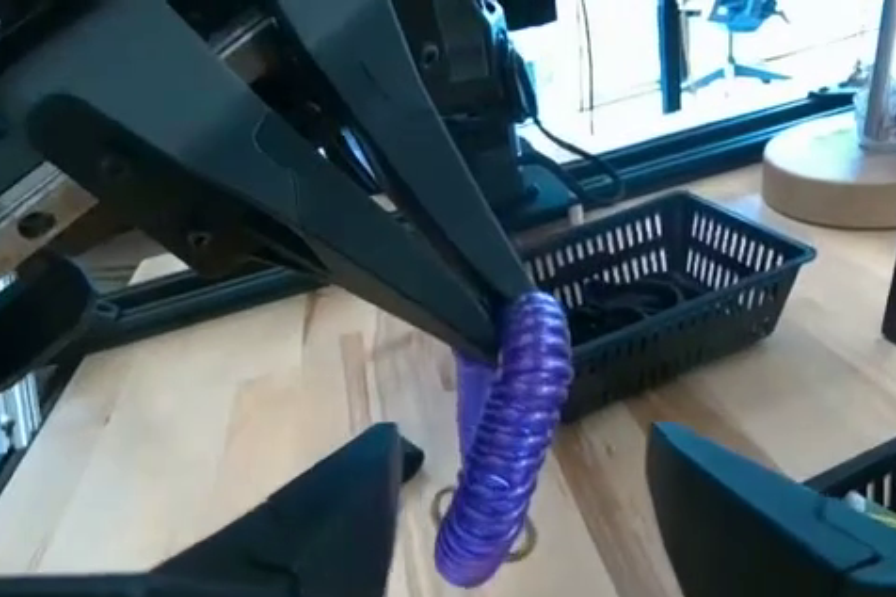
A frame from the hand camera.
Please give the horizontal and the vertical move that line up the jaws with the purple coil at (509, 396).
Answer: 0.6 cm to the left, 1.7 cm up
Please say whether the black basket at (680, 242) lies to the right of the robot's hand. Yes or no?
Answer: yes
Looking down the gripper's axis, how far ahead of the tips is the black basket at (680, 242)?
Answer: 28.7 cm
